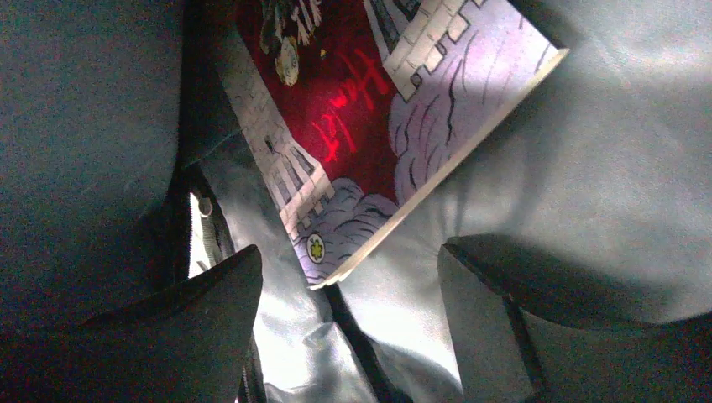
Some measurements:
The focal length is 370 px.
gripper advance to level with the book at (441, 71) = 2.1cm.
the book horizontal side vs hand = Right.
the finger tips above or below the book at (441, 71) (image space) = Below.
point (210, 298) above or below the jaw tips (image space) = Below.
